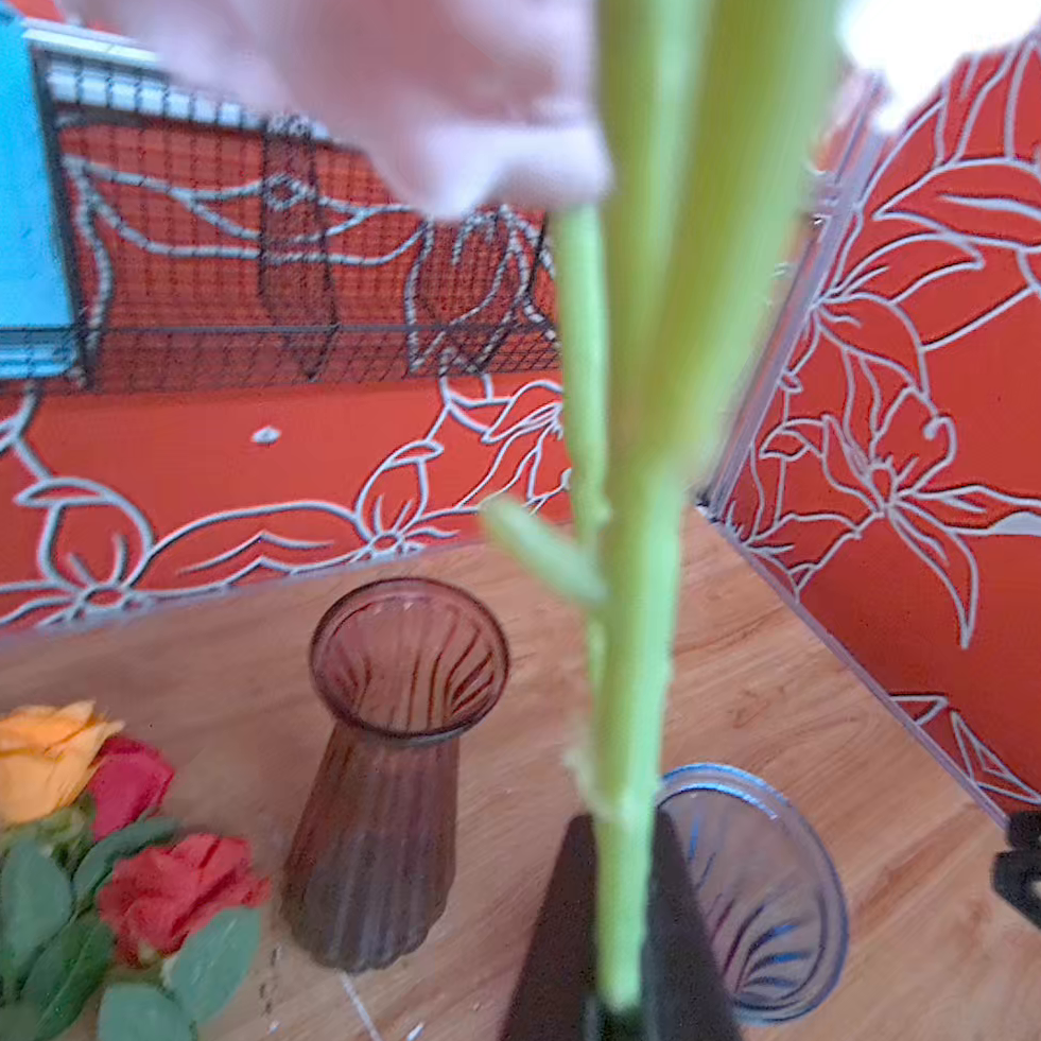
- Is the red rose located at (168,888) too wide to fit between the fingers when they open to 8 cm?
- no
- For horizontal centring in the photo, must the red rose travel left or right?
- right
